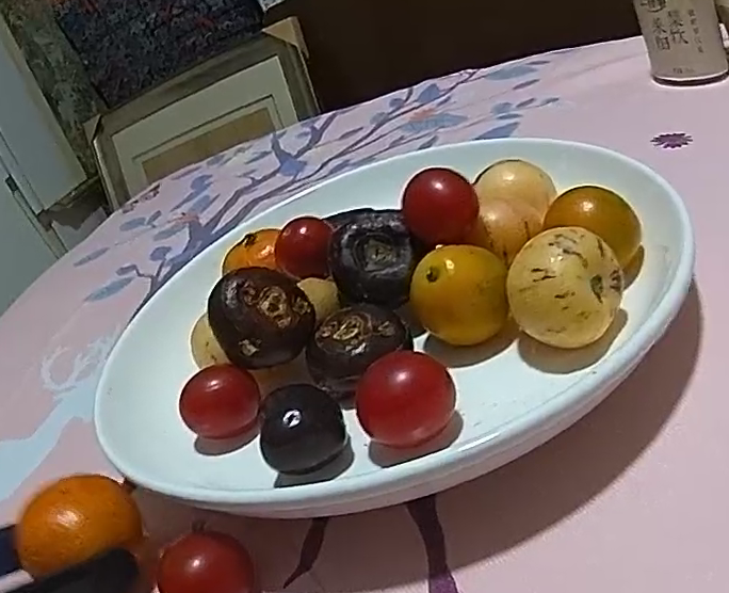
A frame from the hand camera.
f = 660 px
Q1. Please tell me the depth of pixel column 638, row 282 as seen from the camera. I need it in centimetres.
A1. About 23.3cm

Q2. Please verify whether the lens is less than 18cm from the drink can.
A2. No

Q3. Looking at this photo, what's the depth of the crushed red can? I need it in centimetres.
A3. Not in the image

